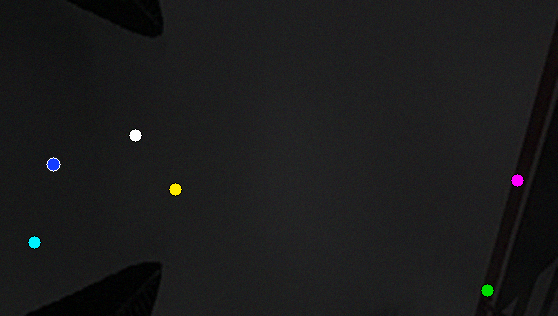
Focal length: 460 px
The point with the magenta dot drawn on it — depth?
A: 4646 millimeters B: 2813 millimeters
B
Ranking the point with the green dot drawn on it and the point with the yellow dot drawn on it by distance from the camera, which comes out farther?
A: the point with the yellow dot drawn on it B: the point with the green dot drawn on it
B
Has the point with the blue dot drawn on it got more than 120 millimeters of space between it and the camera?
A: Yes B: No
A
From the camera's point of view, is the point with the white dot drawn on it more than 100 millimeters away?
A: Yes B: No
A
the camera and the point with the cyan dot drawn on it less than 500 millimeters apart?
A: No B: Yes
B
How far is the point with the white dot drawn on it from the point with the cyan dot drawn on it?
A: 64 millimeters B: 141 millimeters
A
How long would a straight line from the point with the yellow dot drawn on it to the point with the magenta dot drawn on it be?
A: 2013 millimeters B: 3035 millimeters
B
